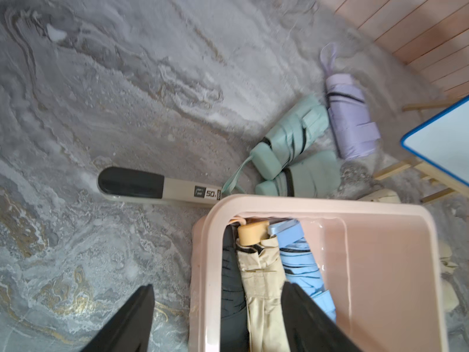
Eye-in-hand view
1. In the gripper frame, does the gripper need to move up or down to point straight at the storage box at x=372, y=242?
down
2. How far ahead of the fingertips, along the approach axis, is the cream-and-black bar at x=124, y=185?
0.115 m
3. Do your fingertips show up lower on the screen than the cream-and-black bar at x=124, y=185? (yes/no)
yes
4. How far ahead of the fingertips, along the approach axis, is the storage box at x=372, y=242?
0.159 m
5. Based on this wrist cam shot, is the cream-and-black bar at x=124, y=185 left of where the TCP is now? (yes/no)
yes
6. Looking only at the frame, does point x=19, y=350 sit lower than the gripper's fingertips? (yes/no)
yes
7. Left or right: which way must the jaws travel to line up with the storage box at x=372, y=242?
right
